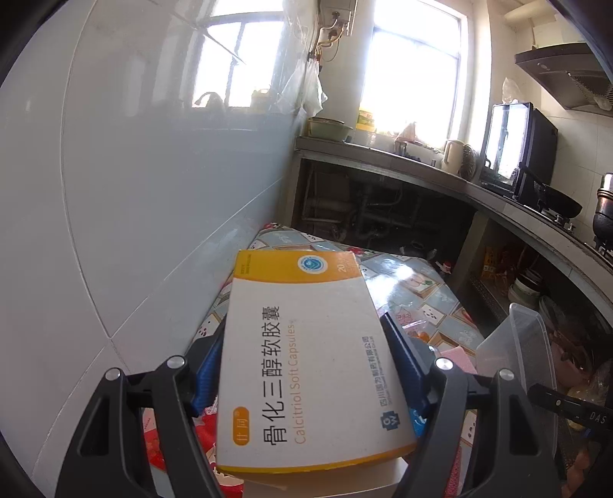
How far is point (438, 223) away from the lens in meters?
1.429

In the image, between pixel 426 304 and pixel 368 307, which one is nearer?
pixel 368 307

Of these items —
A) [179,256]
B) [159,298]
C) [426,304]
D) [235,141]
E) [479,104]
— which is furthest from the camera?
[479,104]

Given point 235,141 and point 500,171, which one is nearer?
point 235,141

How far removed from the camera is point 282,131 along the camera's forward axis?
0.714 metres

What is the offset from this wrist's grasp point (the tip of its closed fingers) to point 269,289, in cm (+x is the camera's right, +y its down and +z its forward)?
(-1.8, -2.0, -1.8)

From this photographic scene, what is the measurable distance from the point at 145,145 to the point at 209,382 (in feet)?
0.680

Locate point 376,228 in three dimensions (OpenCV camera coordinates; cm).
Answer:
(46.5, -19.8, 152.5)

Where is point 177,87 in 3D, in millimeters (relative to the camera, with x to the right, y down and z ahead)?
(-135, -179, 170)

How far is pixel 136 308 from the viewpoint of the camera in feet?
0.641

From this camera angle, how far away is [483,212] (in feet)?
2.936

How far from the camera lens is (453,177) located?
100.4 centimetres

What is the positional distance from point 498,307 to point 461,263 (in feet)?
1.175

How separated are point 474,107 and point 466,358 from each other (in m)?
1.844

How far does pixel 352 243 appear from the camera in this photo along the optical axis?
1594mm

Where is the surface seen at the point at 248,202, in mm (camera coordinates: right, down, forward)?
(-140, -135, 543)

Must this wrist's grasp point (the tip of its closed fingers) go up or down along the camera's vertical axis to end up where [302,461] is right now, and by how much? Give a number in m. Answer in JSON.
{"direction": "down", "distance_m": 0.027}

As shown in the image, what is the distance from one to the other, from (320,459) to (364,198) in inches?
58.62

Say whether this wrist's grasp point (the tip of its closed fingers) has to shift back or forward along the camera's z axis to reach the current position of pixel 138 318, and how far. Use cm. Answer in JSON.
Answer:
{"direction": "forward", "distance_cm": 6.8}

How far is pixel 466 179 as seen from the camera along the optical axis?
129.5cm

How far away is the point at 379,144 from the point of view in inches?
56.19

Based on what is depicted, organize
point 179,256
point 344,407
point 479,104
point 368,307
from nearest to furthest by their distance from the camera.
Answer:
point 344,407 < point 368,307 < point 179,256 < point 479,104

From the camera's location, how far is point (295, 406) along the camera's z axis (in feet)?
0.226

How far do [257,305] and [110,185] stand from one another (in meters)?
0.159

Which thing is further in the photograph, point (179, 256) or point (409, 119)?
point (409, 119)

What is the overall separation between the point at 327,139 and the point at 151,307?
1.090m

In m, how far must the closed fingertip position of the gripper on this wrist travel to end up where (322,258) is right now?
0.036
